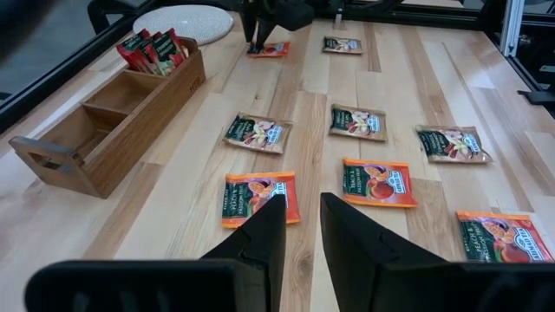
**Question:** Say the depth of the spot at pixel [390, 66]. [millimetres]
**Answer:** 483 millimetres

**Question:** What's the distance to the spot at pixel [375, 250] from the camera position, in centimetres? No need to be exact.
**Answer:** 6 centimetres

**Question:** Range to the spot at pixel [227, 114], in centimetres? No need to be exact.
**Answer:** 38 centimetres

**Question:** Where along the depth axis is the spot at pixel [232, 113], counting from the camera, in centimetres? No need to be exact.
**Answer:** 39 centimetres

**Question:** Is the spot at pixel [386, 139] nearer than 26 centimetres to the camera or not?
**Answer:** Nope

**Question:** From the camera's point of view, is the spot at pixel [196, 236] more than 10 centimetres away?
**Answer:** Yep

